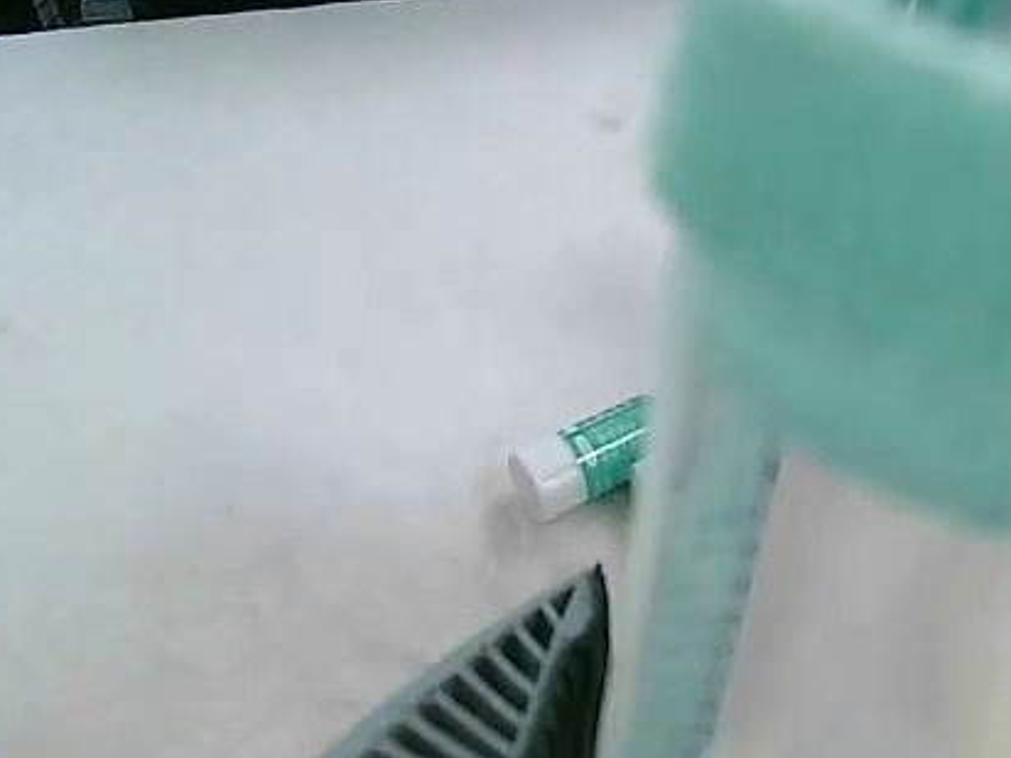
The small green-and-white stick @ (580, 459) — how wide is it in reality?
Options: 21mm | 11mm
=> 21mm
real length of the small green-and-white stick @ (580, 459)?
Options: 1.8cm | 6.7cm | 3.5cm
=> 3.5cm
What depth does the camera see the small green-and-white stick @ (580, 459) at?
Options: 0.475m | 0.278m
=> 0.278m
